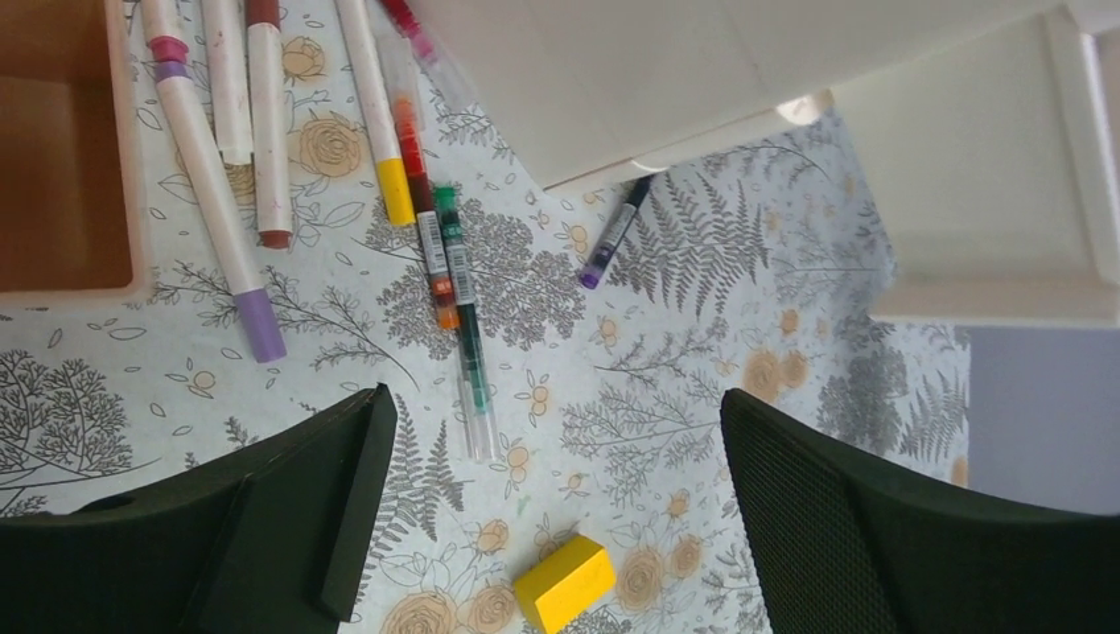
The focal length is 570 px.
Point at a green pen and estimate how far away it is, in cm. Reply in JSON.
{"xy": [472, 382], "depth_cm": 29.1}
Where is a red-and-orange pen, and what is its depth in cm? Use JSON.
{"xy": [394, 49], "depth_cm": 26.8}
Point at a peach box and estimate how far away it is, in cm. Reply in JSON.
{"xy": [71, 172], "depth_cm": 20.6}
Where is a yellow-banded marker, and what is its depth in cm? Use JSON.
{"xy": [375, 86], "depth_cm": 26.1}
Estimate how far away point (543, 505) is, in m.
0.323
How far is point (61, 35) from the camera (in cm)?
17.3
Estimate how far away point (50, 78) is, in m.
0.201
